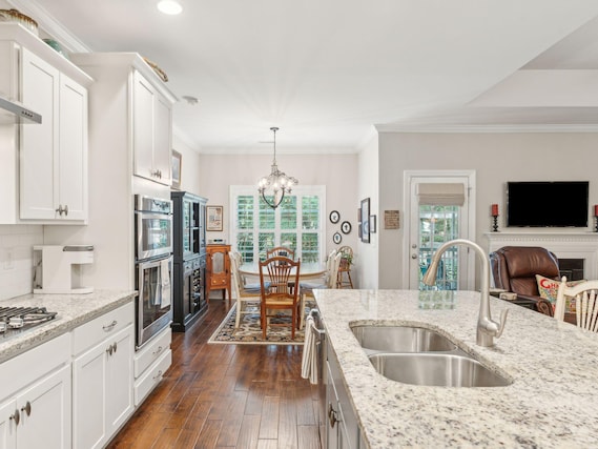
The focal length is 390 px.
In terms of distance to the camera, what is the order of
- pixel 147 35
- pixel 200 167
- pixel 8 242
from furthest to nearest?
pixel 200 167, pixel 147 35, pixel 8 242

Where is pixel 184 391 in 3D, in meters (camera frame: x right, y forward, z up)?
(-0.92, 3.07, -1.33)

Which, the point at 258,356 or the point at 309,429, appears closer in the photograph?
the point at 309,429

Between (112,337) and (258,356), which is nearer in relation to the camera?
(112,337)

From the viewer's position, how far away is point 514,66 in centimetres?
341

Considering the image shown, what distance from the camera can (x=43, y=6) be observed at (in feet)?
7.77

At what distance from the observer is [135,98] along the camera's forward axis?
2.57 m

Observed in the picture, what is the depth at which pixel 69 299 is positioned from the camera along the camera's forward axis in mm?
2228

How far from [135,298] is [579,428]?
2410mm

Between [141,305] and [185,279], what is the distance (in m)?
2.27

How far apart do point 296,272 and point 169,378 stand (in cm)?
173

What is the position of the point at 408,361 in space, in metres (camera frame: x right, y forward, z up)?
(0.40, 1.42, -0.50)

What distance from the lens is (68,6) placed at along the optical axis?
7.76ft

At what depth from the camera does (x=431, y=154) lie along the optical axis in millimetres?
5255

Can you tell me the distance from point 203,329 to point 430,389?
4.17 meters

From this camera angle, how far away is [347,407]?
1195 millimetres

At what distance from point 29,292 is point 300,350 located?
2566mm

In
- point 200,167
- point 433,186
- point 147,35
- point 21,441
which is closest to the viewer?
point 21,441

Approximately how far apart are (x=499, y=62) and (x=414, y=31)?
1.03 metres

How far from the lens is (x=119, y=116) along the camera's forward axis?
2.52 m

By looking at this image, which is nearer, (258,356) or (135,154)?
(135,154)

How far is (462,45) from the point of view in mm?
2982

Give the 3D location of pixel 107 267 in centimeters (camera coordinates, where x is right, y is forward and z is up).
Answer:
(-127, 252, -29)
